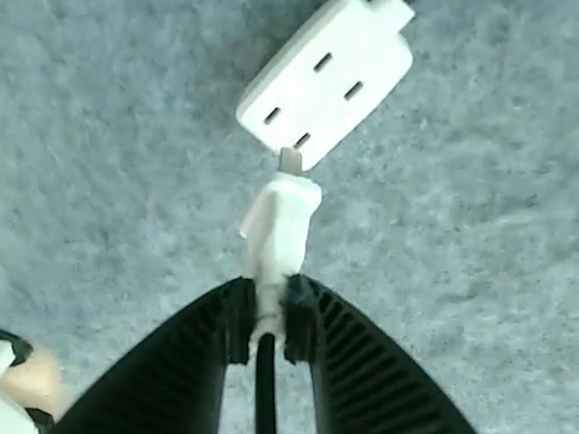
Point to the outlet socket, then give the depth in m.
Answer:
[326,86], 0.152 m

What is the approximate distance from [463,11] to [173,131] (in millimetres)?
100

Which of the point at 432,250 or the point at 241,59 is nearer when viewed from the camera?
the point at 241,59

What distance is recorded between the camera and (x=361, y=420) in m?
0.086

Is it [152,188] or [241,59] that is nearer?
[241,59]

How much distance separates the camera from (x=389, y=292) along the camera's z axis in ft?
0.683

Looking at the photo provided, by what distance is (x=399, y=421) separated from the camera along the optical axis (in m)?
0.085

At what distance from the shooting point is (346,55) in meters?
0.147

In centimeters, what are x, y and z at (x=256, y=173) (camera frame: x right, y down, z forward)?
(-1.2, -1.5, 18.7)

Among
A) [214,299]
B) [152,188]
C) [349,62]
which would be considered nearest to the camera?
[214,299]

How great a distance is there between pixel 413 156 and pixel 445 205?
2.2cm

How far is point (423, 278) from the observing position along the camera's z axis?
0.664 ft

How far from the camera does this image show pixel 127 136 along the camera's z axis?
18.5 centimetres

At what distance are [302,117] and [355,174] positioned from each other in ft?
0.118

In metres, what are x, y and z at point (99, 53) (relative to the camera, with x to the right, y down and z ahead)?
(-0.060, -0.052, 0.171)

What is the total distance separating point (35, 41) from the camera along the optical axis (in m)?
0.170

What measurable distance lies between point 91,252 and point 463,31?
6.08 inches

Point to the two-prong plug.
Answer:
(282, 221)

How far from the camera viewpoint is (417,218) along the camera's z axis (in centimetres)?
19.0
